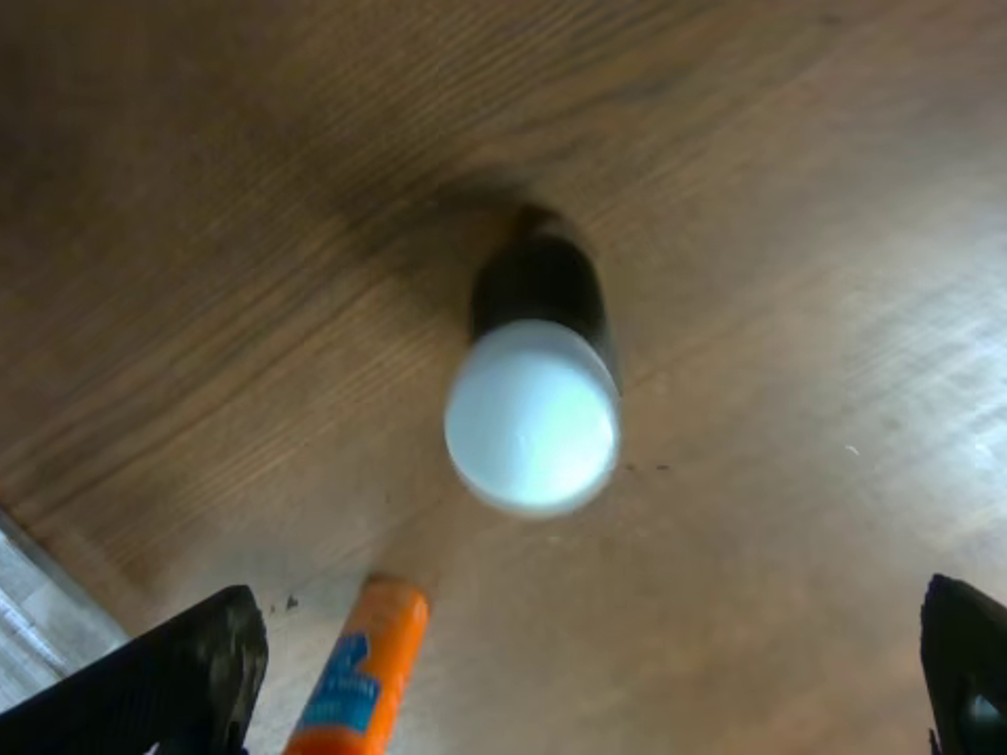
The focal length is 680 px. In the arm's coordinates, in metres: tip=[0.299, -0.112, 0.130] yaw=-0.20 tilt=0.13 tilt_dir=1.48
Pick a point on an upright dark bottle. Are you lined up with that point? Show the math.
Upright dark bottle: at (533, 410)
Where the gripper would land: (568, 529)
Gap right in the picture ~ -0.006 m
Gap up in the picture ~ 0.022 m
Picture right, in the arm's axes = (cos(yaw), sin(yaw)) = (cos(-0.20), sin(-0.20)) = (0.980, -0.199)
Picture up, in the arm's axes = (-sin(yaw), cos(yaw)) = (0.199, 0.980)
Move = gap right * picture right + gap up * picture up = -0.006 * (0.980, -0.199) + 0.022 * (0.199, 0.980) = (-0.002, 0.023) m
Goal = tip + move = (0.299, -0.112) + (-0.002, 0.023) = (0.297, -0.089) m
Distance to move = sqrt((-0.002)**2 + 0.023**2) = 0.023 m
Lined up (within 0.02 m)? 0.023 >= 0.02, so no
